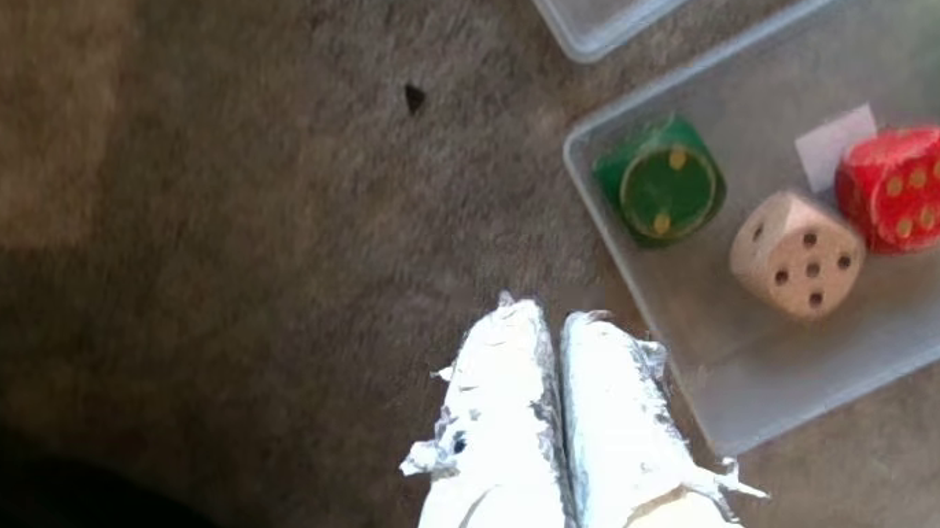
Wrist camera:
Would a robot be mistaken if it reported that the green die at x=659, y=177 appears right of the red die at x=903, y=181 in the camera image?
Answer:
yes
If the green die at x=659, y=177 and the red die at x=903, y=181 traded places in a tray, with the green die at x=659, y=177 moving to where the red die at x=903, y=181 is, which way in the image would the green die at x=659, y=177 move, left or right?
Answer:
right
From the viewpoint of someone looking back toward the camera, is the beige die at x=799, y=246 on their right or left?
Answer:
left
